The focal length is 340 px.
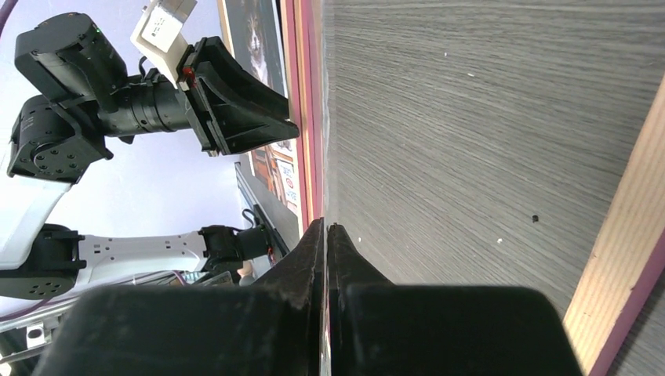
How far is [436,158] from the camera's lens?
217 mm

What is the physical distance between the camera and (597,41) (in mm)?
124

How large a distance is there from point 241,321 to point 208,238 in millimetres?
667

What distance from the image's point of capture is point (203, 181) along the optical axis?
933mm

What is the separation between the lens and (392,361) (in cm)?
2.9

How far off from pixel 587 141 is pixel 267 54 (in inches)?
16.15

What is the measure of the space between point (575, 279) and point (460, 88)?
0.360 feet

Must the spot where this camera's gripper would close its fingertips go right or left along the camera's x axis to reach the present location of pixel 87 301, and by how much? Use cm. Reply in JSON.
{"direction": "left", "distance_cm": 2.1}

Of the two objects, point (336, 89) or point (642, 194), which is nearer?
point (642, 194)

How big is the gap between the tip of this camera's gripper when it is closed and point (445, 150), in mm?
100

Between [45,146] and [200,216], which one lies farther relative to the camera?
[200,216]

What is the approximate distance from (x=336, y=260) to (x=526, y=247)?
0.124 m

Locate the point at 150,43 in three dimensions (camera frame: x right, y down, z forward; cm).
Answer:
(-15.5, -12.3, 28.3)

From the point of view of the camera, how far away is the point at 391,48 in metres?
0.231

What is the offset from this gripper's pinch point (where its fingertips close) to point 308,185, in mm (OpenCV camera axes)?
(-30, -22, 284)

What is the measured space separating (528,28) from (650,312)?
0.124 m

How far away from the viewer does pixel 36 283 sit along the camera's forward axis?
0.452m

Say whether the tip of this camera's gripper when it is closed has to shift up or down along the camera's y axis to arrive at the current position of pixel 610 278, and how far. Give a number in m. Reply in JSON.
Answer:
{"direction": "down", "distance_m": 0.020}

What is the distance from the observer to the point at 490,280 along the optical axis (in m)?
0.198

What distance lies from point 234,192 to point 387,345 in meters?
1.007

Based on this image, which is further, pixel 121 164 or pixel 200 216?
pixel 200 216

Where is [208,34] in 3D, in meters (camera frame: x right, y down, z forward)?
(-0.281, -0.346, 0.753)

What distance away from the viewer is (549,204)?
0.155m

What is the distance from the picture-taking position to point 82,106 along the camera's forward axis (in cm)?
32.5

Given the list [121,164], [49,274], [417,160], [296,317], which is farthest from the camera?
[121,164]

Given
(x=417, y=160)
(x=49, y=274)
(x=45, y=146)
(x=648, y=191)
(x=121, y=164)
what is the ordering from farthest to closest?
(x=121, y=164) > (x=49, y=274) > (x=45, y=146) > (x=417, y=160) > (x=648, y=191)

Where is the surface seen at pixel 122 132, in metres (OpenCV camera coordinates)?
(-0.219, -0.059, 0.348)
